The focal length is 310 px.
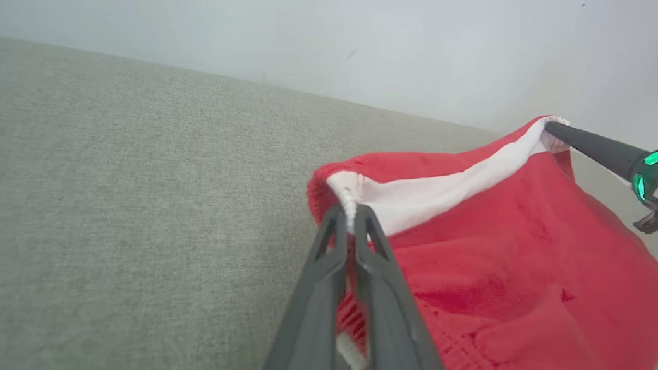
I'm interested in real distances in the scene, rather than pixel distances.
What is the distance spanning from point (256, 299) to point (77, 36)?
16.26 inches

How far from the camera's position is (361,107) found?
31.9cm

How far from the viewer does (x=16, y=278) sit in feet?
0.321

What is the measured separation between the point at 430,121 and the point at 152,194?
306 millimetres

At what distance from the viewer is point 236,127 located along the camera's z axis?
203 millimetres

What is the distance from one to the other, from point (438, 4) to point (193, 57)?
35.3cm

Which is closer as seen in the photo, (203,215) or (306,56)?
(203,215)

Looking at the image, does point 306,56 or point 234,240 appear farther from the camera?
point 306,56

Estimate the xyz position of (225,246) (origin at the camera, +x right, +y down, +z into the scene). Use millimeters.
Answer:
(-44, 26, 132)

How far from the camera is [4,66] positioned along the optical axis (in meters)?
0.178

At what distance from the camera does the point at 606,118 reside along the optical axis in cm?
74.5

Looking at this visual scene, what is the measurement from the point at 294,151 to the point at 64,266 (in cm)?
12.9

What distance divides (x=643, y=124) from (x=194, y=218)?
119.8 centimetres

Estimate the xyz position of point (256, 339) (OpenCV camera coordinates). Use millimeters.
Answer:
(-26, 55, 110)

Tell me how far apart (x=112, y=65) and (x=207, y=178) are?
0.456 feet

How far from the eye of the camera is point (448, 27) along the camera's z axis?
46.6 cm

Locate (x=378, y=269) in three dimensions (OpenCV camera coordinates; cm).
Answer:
(1.2, 2.1, 7.5)

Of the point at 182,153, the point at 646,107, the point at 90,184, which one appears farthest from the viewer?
the point at 646,107

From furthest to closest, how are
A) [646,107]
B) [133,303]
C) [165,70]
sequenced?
[646,107]
[165,70]
[133,303]

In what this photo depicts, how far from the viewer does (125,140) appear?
159mm

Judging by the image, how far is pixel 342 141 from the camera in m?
0.238

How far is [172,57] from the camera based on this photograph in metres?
0.396

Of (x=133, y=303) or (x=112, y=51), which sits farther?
(x=112, y=51)
